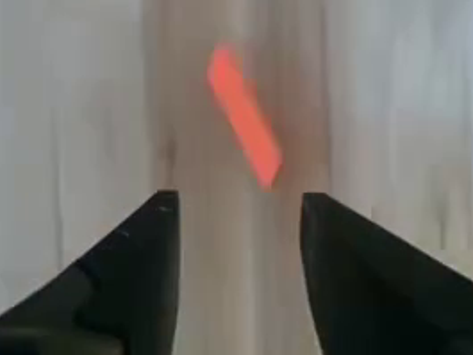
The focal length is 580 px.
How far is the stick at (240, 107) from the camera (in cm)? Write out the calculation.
Real span ≈ 5.9 cm
Endpoints: (212, 52), (276, 176)
Apparent span = √((276 - 212)² + (176 - 52)²) = 140 px
Depth = focal length · real span / apparent span = 580 · 5.9 / 140 = 24.4 cm
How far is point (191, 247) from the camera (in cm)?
25.4
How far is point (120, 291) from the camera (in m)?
0.068
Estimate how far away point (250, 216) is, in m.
0.247
